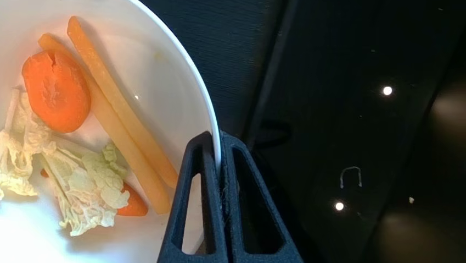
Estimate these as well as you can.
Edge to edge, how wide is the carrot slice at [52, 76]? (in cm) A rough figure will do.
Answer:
About 3 centimetres
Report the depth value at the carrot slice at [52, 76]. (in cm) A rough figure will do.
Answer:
About 15 centimetres
